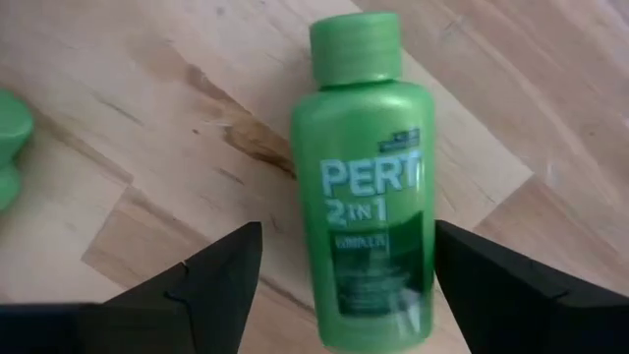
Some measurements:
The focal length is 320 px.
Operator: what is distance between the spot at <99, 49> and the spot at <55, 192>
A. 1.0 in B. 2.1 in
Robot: B
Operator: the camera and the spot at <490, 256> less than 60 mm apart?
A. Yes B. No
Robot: B
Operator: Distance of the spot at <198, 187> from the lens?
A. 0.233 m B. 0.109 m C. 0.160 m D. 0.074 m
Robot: B
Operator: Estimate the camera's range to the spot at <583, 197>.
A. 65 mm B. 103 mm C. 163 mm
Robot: B
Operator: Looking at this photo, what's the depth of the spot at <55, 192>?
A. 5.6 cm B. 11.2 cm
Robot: B
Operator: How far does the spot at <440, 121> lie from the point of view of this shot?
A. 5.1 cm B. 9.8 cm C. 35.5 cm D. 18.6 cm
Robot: B
